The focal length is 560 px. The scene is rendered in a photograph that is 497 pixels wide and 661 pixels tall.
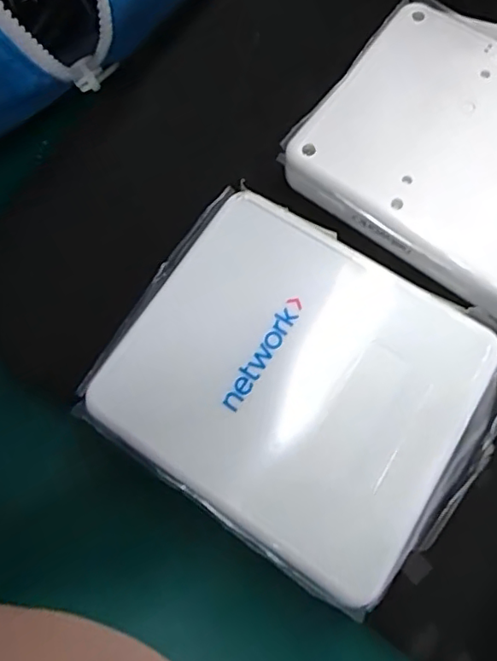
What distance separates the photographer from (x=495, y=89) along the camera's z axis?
0.586 feet

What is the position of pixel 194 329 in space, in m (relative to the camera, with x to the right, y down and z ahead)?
(-0.016, -0.001, 0.169)

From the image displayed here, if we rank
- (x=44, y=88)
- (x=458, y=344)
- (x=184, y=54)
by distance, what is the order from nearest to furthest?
(x=458, y=344) < (x=44, y=88) < (x=184, y=54)

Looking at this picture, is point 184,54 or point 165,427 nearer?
point 165,427

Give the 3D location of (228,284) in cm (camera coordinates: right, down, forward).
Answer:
(-0.6, -1.4, 17.2)

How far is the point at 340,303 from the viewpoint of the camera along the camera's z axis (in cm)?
16.6

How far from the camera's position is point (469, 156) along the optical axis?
175 millimetres

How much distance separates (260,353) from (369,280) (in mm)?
39

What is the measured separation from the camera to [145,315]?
17.0cm

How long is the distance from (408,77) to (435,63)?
0.011 metres

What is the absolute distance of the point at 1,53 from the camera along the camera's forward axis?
15.6 cm

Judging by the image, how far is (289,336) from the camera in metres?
0.165

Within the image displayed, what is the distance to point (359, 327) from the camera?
16.4 cm

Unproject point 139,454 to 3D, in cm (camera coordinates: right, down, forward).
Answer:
(-2.9, 3.3, 16.2)

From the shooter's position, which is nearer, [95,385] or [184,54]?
[95,385]

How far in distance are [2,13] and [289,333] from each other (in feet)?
0.382

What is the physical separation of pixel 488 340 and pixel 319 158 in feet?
0.252

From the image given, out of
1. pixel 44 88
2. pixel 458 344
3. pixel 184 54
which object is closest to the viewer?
pixel 458 344

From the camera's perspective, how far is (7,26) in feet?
0.482

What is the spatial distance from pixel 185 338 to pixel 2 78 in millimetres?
96

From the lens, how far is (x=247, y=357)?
16.5cm

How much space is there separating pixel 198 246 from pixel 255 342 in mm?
36
